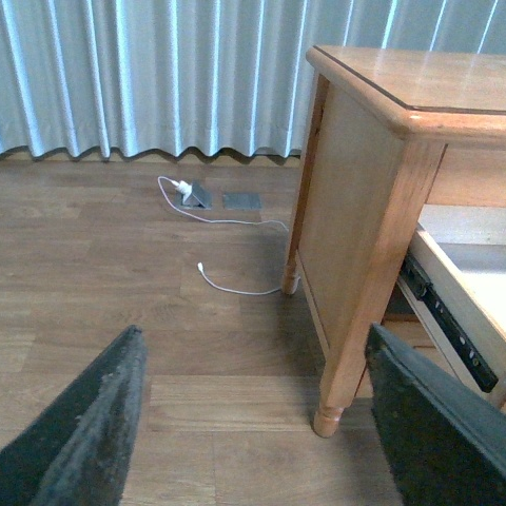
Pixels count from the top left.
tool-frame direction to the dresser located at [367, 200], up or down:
down
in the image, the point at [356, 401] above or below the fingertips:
below
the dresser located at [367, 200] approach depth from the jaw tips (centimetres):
36.9
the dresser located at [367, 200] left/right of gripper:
right
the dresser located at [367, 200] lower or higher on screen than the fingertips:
higher
